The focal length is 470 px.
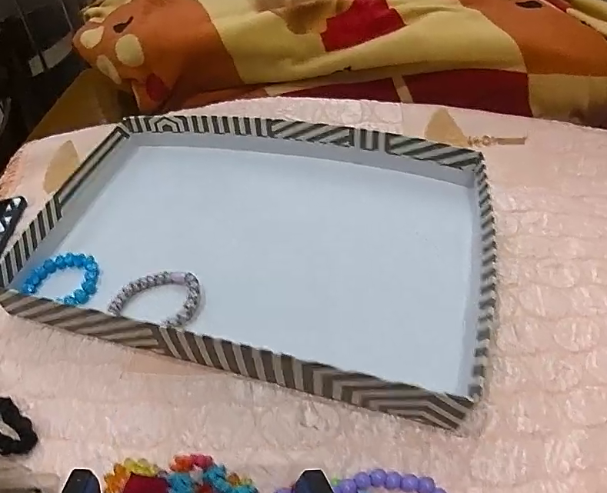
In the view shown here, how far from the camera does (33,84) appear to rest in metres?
0.739

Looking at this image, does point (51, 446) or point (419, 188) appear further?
point (419, 188)

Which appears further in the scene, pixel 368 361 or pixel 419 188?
pixel 419 188

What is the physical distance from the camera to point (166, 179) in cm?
40.5

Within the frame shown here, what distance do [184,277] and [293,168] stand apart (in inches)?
5.83

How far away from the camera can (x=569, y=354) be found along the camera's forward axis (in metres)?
0.275

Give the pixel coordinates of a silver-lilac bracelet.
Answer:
[157,296]

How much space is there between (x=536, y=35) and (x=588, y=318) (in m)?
0.279

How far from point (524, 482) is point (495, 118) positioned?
34.7cm

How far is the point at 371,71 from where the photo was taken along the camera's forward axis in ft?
1.516

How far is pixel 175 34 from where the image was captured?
0.421 metres

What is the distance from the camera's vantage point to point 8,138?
64.5 cm

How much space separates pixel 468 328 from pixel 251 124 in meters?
0.246

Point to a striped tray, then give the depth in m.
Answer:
[230,358], 0.252 m

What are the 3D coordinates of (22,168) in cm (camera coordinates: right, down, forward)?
(-28.6, -9.7, 43.6)

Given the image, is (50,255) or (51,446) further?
(50,255)

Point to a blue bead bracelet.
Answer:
(61,277)

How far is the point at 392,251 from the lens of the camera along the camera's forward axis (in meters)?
0.333

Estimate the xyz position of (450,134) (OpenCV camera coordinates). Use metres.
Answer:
(0.142, -0.111, 0.432)

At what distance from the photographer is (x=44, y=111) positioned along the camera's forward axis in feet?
2.534
